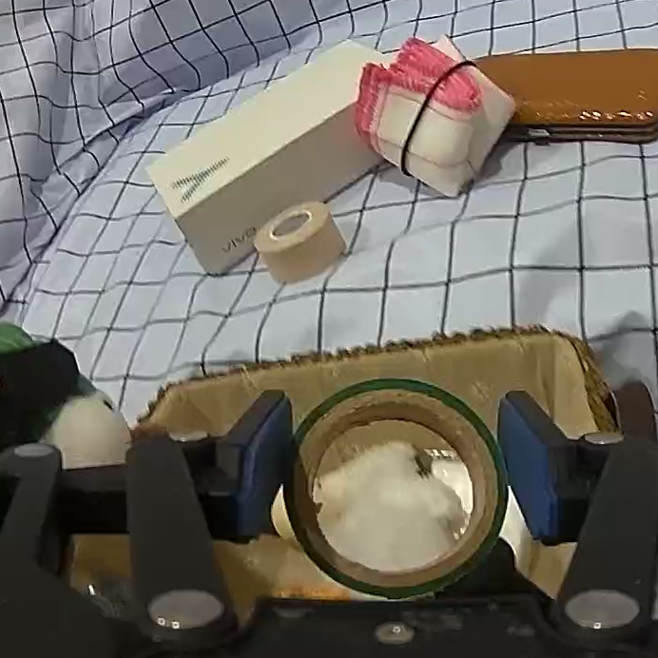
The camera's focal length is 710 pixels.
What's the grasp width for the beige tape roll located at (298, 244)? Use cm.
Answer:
4.6 cm
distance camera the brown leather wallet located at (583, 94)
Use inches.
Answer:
16.6 in
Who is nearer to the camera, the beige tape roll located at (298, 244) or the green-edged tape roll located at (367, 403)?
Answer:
the green-edged tape roll
